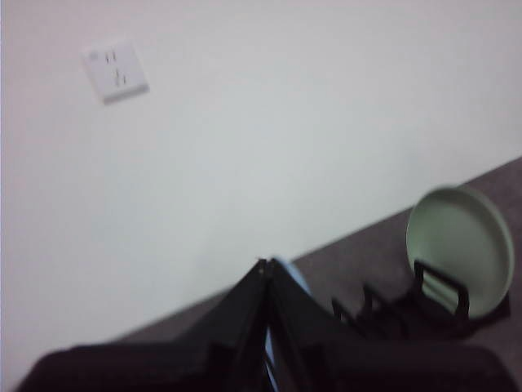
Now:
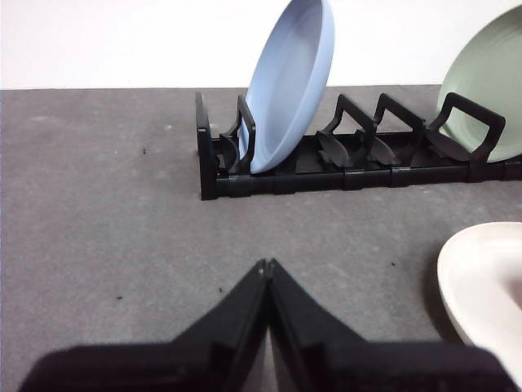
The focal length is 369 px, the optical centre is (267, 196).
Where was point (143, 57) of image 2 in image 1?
[166, 292]
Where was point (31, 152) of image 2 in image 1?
out of view
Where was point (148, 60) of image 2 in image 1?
[169, 293]
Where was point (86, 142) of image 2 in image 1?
out of view
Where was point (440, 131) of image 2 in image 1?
[423, 287]
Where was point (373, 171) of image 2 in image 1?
hidden
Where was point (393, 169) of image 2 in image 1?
hidden
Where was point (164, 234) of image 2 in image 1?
out of view
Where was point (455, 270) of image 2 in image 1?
out of view
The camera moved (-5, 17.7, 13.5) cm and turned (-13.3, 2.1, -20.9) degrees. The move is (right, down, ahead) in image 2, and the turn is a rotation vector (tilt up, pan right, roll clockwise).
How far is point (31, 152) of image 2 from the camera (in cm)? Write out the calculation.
In image 1: out of view, so can't triangulate
Estimated depth ≈ 45.2 cm
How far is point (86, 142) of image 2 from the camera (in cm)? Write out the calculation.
In image 1: out of view, so can't triangulate
Estimated depth ≈ 48.2 cm
